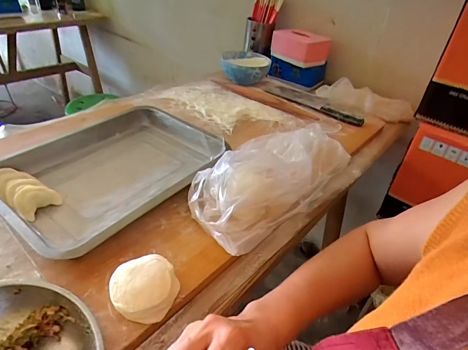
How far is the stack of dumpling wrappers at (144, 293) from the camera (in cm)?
34.5
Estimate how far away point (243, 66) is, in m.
0.878
